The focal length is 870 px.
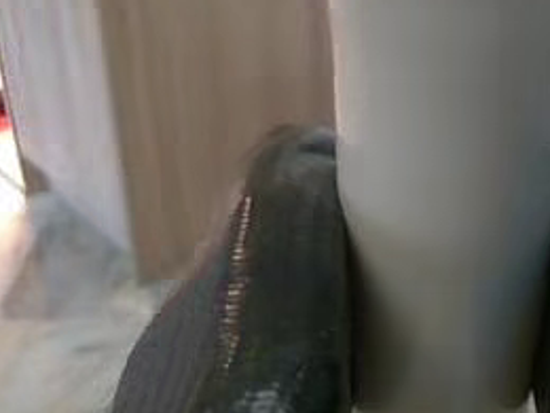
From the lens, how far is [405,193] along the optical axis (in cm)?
7.0

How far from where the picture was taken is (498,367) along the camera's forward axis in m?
0.08

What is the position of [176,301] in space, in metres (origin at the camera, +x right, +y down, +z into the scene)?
(-0.008, 0.008, 0.074)

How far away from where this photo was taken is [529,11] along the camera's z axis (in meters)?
0.06

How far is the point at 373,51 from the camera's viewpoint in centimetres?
6.5

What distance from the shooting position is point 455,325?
0.08 meters

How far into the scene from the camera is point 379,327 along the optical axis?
80 millimetres

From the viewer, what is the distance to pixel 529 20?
0.197 feet

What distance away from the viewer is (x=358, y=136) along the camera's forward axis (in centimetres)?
7.0

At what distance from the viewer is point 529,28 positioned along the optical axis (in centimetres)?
6.0

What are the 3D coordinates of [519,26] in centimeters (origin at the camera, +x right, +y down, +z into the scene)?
(1.8, -1.3, 6.0)

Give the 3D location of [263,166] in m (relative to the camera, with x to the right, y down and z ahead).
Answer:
(-0.001, -0.004, 0.082)
